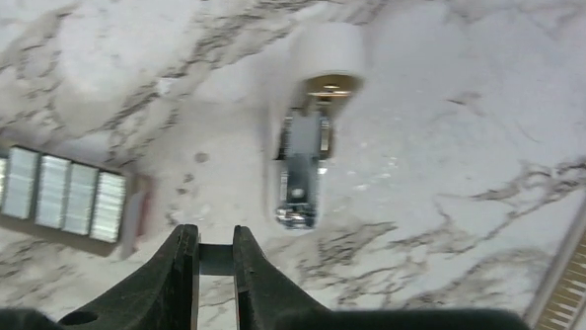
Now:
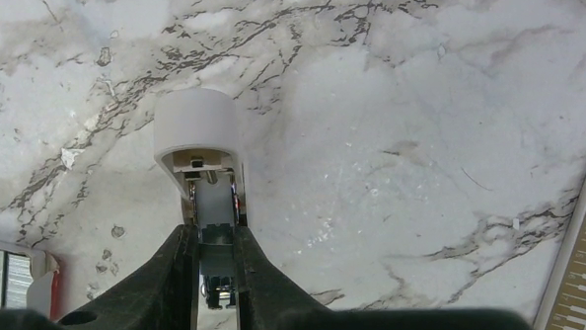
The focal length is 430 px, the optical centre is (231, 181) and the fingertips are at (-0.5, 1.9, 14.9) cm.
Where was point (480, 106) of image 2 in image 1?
[541, 64]
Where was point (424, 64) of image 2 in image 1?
[497, 22]
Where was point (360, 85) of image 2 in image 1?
[437, 37]
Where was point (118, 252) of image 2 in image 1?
[200, 177]
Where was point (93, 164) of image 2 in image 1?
[184, 93]
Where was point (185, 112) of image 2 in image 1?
[331, 41]
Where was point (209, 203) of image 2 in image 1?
[298, 135]
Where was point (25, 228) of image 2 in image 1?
[115, 150]
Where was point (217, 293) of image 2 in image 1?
[292, 217]
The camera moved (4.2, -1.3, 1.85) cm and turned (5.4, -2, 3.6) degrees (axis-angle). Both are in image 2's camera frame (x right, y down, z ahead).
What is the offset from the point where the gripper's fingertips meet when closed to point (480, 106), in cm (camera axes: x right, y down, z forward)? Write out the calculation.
Same point in image 1: (541, 64)
Lens distortion: small
Corrected for the turn = (541, 64) rotated by (-5.4, 2, -3.6) degrees = (550, 85)
Shift in x = 550 - 480 = 70 px
Pixels from centre = 550 - 231 = 319 px
Depth = (focal length · move right - pixels from centre · move ahead) / shift = (430 · 4.2 - 319 · 1.85) / 70 = (1806 - 590.15) / 70 = 1215.85 / 70 = 17.4 cm
Right of the camera = (x - centre x) · depth / focal length = (480 - 231) · 17.4 / 430 = 10.1 cm
Down from the camera = (y - centre y) · depth / focal length = (106 - 181) · 17.4 / 430 = -3.0 cm
Offset = (right, down, depth) - fingertips = (10.1, -3.0, 17.4) - (-0.5, 1.9, 14.9) = (10.6, -4.9, 2.5) cm
If I closed now, would that point be between the fingertips? no
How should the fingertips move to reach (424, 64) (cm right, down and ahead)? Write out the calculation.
Same point in image 1: (497, 22)
Lens distortion: small
Corrected for the turn = (497, 22) rotated by (-5.4, 2, -3.6) degrees = (500, 47)
Shift in x = 500 - 424 = 76 px
Pixels from centre = 500 - 231 = 269 px
Depth = (focal length · move right - pixels from centre · move ahead) / shift = (430 · 4.2 - 269 · 1.85) / 76 = (1806 - 497.65) / 76 = 1308.35 / 76 = 17.2 cm
Right of the camera = (x - centre x) · depth / focal length = (424 - 231) · 17.2 / 430 = 7.7 cm
Down from the camera = (y - centre y) · depth / focal length = (64 - 181) · 17.2 / 430 = -4.7 cm
Offset = (right, down, depth) - fingertips = (7.7, -4.7, 17.2) - (-0.5, 1.9, 14.9) = (8.2, -6.6, 2.3) cm
If I closed now, would that point be between the fingertips? no
